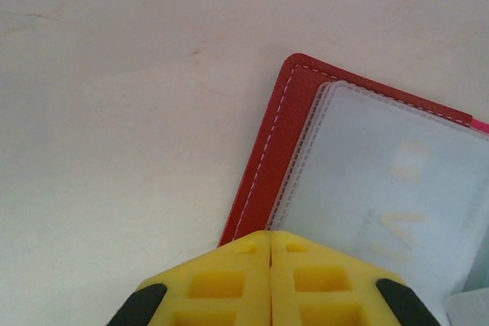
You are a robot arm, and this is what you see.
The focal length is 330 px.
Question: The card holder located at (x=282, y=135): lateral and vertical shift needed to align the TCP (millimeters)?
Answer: Right: 3 mm, up: 28 mm.

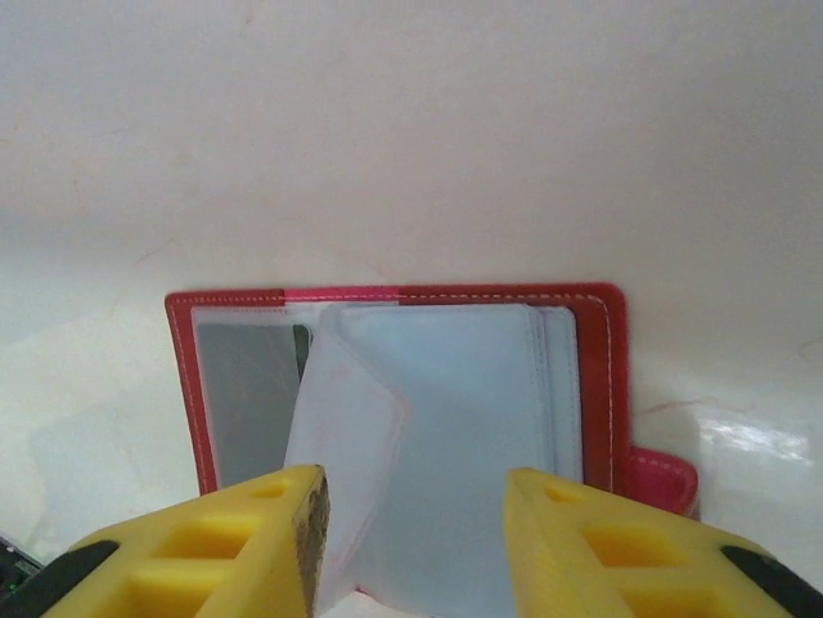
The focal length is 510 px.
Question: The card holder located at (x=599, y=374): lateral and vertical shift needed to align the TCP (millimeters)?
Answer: Right: 44 mm, up: 4 mm.

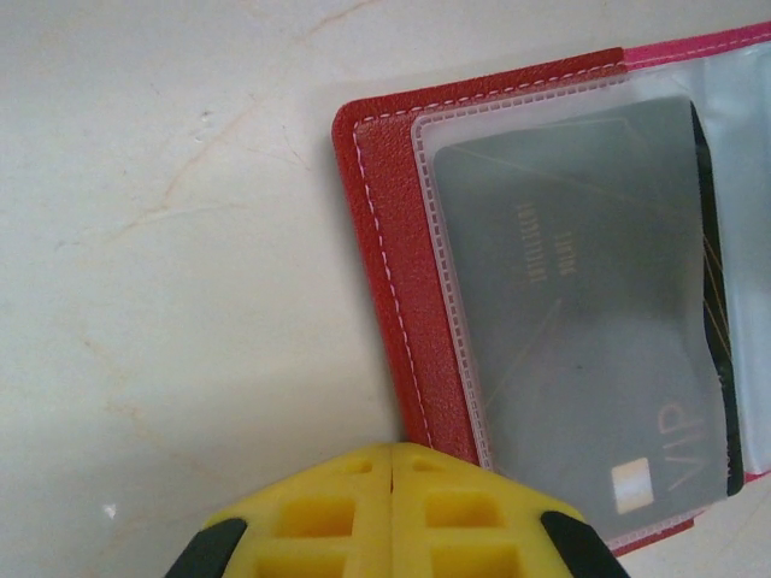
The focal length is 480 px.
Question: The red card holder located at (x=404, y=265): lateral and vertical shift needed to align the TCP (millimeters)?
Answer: Right: 2 mm, up: 39 mm.

